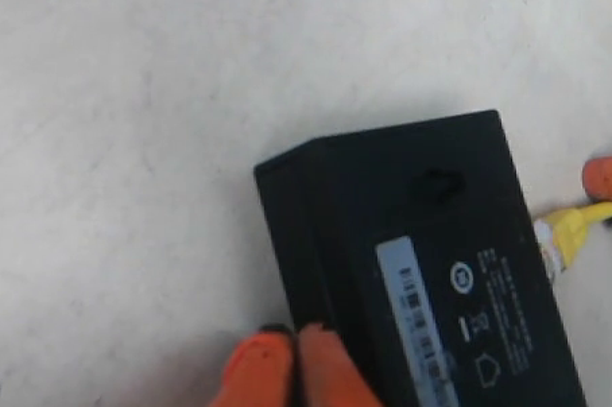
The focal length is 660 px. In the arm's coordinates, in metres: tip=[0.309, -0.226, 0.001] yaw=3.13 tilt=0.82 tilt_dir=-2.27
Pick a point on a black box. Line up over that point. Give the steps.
Black box: pixel (406, 247)
Where the gripper would land: (301, 373)
Offset right in the picture ≈ 0.009 m
Offset up in the picture ≈ 0.022 m
Picture right, in the arm's axes = (cos(yaw), sin(yaw)) = (cos(3.13), sin(3.13)) = (-1.000, 0.012)
Picture up, in the arm's axes = (-sin(yaw), cos(yaw)) = (-0.012, -1.000)
Move = offset right × picture right + offset up × picture up = 0.009 × (-1.000, 0.012) + 0.022 × (-0.012, -1.000) = (-0.009, -0.022) m
Goal = tip + move = (0.309, -0.226) + (-0.009, -0.022) = (0.300, -0.248) m
Distance to move = √((-0.009)² + (-0.022)²) = 0.024 m
Lined up before moving (within 0.02 m)? 0.024 ≥ 0.02, so no
